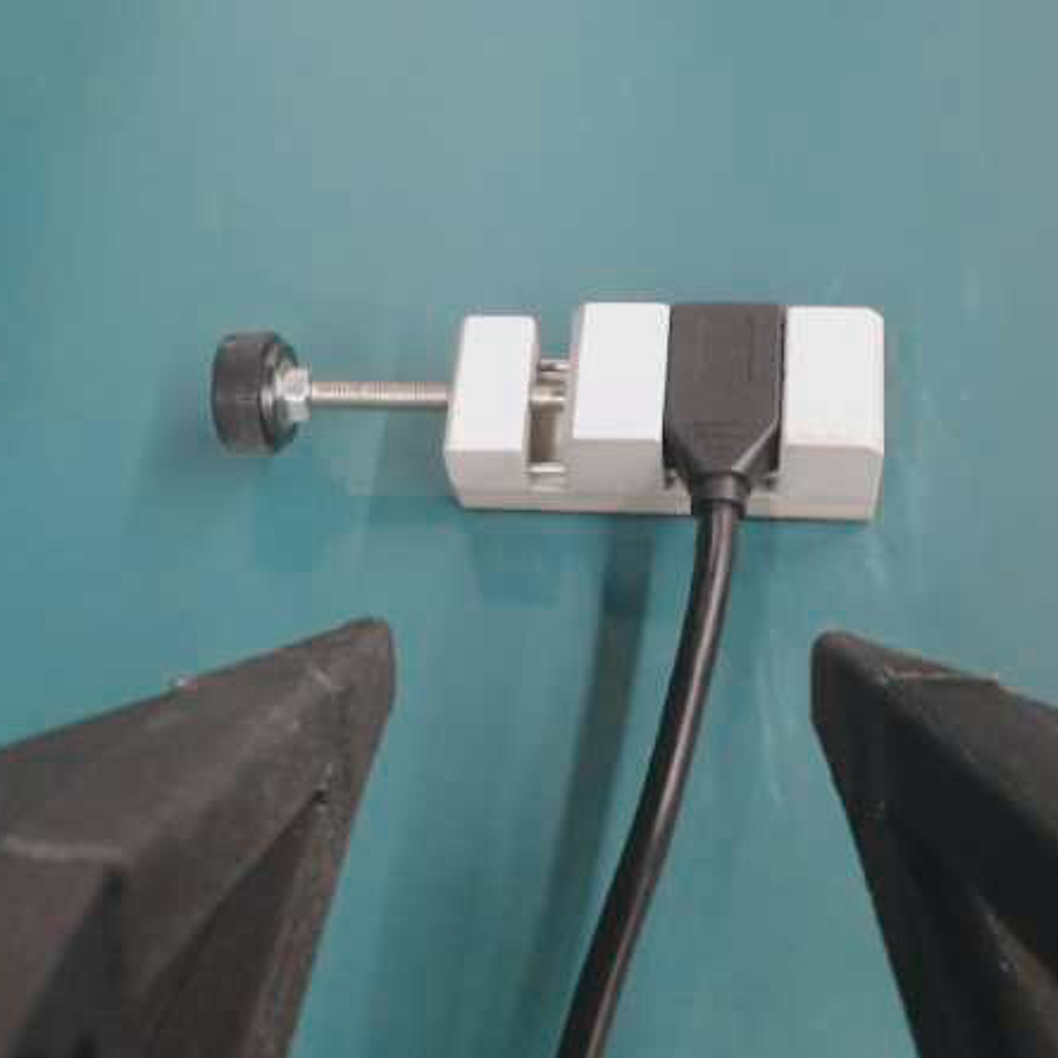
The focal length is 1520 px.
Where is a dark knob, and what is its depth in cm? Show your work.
Location: (249, 363)
Edges: (254, 332), (254, 453)
Size in the image = 453 − 332 = 121 px
Physical size ≈ 1.9 cm
Distance = focal length × physical size / size in the image = 1520 × 1.9 / 121 = 23.9 cm
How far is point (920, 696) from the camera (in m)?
0.133
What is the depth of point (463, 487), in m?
0.234
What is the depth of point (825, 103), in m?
0.276
